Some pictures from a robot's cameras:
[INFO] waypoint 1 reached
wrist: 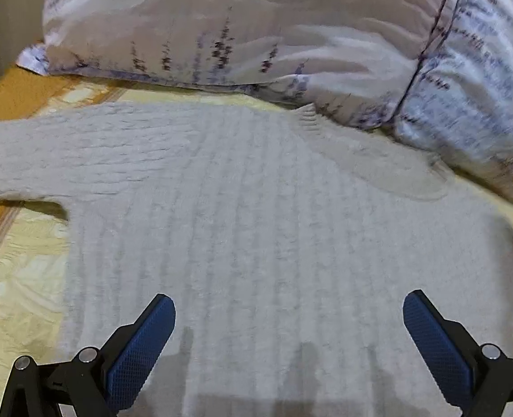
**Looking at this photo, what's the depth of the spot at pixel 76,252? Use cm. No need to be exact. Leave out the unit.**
14

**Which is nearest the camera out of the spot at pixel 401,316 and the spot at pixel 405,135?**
spot at pixel 401,316

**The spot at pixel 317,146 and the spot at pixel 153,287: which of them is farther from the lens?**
spot at pixel 317,146

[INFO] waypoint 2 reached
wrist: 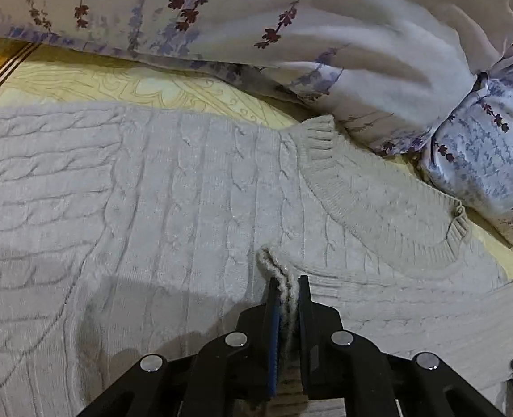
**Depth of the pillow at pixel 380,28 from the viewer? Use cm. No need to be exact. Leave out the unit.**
12

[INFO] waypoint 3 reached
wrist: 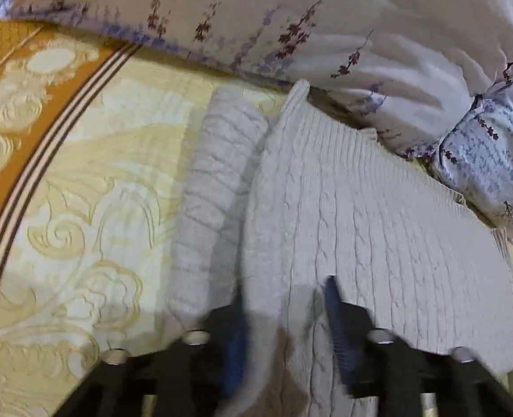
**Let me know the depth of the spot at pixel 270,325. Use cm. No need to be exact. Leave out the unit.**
11

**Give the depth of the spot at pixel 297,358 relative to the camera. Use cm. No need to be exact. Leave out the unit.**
11

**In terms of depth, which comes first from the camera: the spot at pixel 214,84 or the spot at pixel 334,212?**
spot at pixel 334,212

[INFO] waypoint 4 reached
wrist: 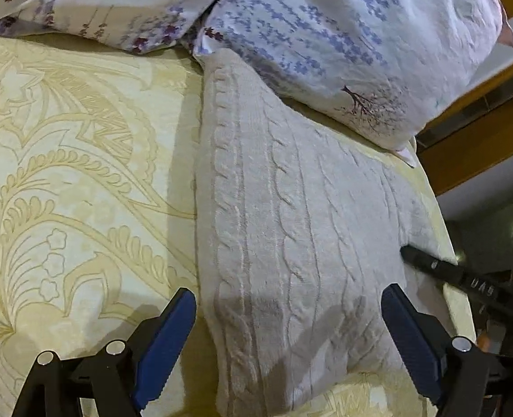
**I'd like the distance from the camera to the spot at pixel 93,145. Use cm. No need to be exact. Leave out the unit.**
14

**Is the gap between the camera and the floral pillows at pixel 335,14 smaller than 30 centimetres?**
yes

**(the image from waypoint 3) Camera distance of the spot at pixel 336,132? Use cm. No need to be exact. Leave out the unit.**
21

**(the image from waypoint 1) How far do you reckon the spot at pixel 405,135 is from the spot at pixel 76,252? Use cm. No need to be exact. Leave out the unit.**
36

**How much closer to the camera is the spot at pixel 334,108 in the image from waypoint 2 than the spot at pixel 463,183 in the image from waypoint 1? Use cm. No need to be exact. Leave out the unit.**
12

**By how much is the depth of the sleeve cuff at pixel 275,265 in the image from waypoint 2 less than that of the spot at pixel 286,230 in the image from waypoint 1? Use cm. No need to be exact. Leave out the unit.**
7

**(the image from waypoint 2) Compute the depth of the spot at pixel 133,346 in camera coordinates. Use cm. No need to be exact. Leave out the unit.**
8

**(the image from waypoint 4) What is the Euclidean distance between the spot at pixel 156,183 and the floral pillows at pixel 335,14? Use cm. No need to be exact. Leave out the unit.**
20

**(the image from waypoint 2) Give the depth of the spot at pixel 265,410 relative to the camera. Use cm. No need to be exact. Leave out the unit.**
9

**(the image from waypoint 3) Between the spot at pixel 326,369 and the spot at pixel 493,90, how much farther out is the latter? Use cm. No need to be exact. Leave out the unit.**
11

